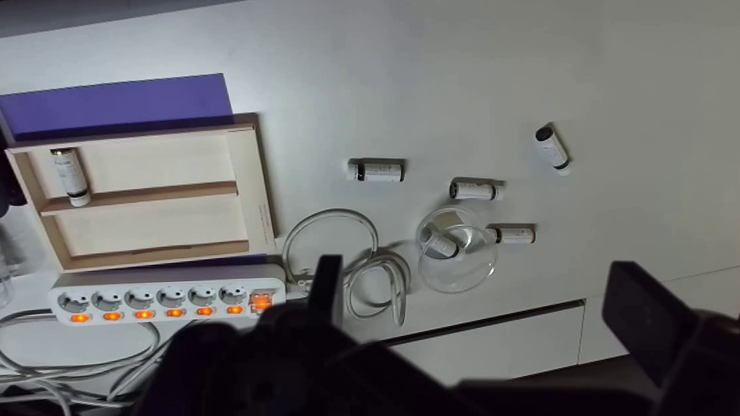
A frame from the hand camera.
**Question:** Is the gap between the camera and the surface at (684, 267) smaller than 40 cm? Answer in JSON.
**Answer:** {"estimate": false}

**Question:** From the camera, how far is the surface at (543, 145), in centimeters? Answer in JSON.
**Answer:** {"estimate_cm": 68.9}

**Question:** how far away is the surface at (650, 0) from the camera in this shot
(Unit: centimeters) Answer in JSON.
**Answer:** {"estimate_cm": 62.6}

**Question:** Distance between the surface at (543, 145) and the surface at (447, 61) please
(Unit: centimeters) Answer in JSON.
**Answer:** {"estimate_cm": 18.8}

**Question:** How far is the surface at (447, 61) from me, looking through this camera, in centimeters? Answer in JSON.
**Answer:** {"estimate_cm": 62.7}

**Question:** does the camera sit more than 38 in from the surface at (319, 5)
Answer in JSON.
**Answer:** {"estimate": false}

